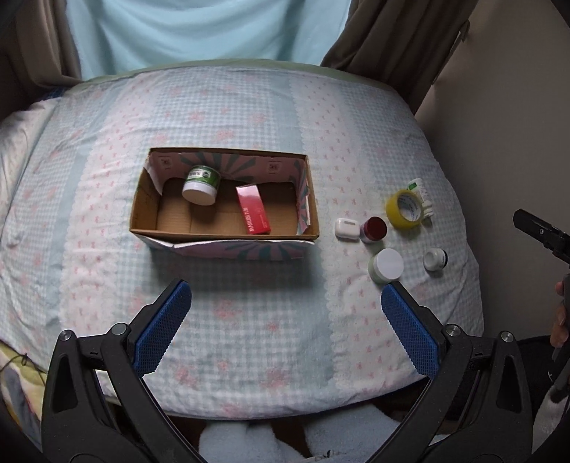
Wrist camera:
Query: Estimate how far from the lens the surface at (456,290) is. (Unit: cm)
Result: ~46.5 centimetres
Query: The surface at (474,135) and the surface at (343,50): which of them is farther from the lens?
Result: The surface at (343,50)
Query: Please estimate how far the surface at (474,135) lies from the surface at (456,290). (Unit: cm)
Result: ~59.9 centimetres
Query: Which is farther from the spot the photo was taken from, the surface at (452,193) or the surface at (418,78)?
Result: The surface at (418,78)
